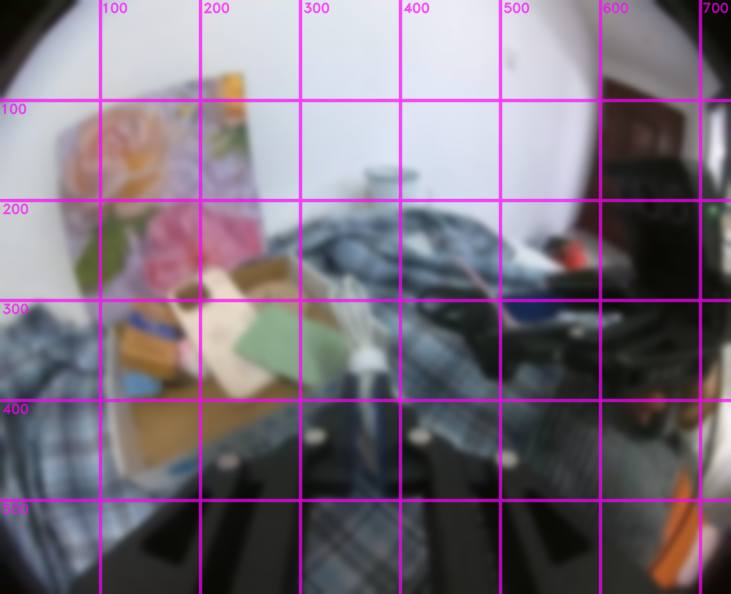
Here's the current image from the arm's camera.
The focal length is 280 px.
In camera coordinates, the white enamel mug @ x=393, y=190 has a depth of 465 mm.
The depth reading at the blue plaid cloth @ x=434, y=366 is 253 mm.
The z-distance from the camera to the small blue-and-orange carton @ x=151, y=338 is 194 mm.
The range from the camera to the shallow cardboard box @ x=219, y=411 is 201 mm.
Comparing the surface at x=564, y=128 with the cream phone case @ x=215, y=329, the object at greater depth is the surface at x=564, y=128.
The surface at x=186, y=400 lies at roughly 203 mm from the camera.
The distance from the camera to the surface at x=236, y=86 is 270 mm.
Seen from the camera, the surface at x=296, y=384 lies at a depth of 230 mm.
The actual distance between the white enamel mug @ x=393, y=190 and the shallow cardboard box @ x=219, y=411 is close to 432 mm.
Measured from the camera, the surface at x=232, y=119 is 289 mm away.
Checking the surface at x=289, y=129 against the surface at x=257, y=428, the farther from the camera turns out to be the surface at x=289, y=129.
